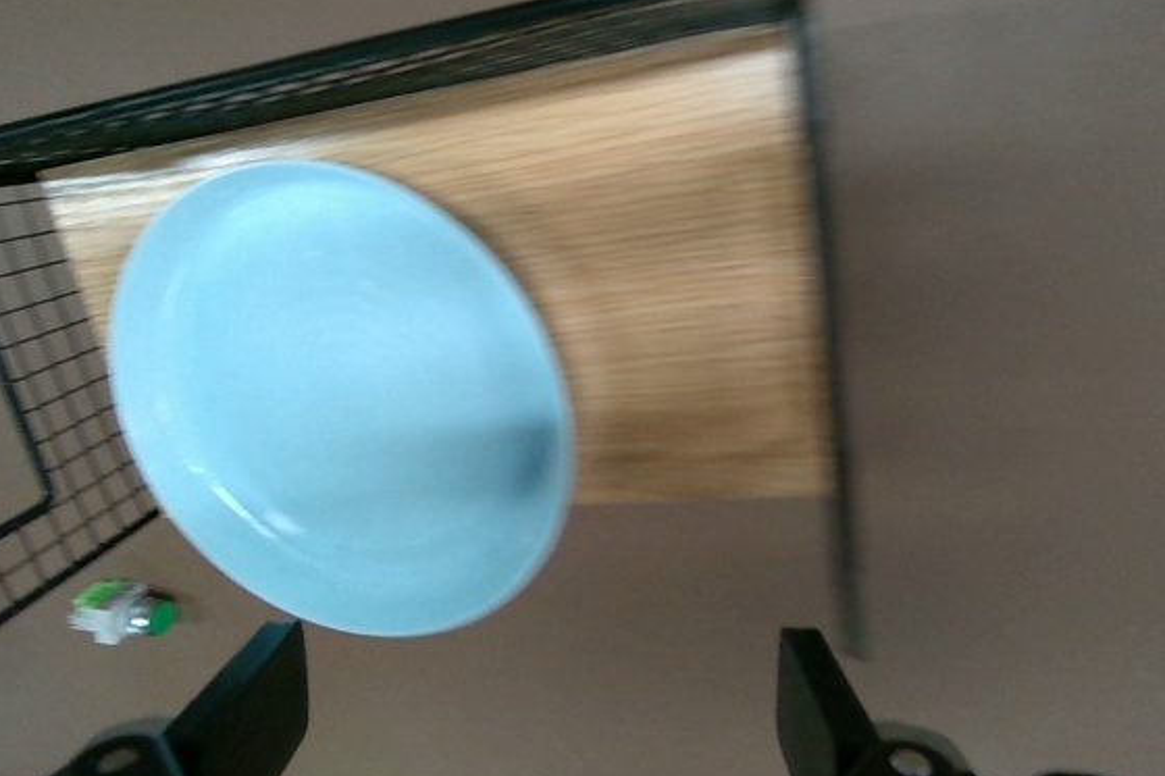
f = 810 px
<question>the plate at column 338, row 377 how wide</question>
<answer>19.0 centimeters</answer>
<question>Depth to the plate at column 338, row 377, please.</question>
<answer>Roughly 31.4 centimeters from the viewpoint.</answer>
